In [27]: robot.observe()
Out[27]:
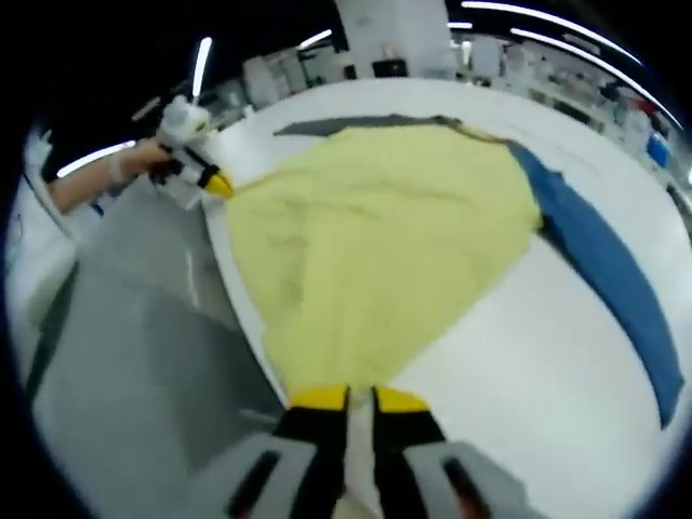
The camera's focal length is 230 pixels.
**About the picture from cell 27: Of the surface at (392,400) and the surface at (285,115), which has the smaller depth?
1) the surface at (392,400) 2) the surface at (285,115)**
1

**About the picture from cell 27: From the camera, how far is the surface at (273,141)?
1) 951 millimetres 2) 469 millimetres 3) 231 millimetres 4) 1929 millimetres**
2

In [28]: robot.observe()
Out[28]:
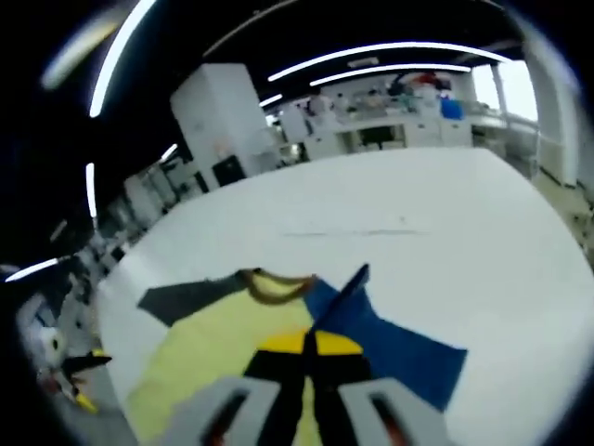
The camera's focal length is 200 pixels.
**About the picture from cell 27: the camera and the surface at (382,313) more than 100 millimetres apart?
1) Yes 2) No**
1

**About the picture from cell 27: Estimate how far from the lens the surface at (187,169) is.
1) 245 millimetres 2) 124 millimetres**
1

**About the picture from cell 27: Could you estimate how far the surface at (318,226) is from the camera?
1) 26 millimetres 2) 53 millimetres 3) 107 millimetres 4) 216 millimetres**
4

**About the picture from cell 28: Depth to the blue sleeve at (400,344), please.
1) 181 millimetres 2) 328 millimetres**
1

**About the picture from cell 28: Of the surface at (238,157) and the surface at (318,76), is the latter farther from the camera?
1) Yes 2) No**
1

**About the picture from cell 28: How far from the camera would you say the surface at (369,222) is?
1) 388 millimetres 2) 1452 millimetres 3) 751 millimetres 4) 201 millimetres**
1

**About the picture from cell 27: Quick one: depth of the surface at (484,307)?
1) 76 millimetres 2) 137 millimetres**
2

